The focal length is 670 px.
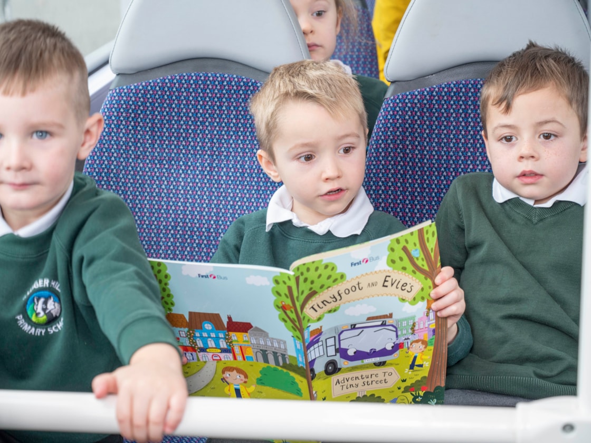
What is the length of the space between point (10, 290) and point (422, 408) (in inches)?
26.7

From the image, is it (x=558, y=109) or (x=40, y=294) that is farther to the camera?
(x=558, y=109)

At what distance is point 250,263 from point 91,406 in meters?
0.66

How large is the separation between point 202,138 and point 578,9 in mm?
874

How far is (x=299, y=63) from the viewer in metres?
1.40

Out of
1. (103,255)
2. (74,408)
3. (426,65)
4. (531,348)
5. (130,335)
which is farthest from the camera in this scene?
(426,65)

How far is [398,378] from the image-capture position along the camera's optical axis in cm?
113

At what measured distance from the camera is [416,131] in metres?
1.52

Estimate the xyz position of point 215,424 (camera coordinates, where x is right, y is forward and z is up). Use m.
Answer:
(-0.08, 0.70, -0.21)

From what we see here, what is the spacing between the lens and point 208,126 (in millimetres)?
1567

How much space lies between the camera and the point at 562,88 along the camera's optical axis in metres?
1.30

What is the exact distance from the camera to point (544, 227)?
1.34 meters

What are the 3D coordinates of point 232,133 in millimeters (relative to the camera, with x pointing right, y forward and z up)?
(-148, 1566, 208)

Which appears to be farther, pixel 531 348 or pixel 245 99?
pixel 245 99

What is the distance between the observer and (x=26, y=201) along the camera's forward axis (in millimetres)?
980

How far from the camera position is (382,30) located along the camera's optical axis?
2.44 metres

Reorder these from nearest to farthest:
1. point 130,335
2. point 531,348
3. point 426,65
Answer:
point 130,335 < point 531,348 < point 426,65

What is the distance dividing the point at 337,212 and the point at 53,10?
3.04 meters

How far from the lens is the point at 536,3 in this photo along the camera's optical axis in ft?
4.67

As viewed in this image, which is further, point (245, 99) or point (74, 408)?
point (245, 99)

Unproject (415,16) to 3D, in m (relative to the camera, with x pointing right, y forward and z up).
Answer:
(0.26, 1.43, 0.44)

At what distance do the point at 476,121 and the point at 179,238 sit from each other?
73cm

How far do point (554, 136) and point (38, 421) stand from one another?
1055 mm
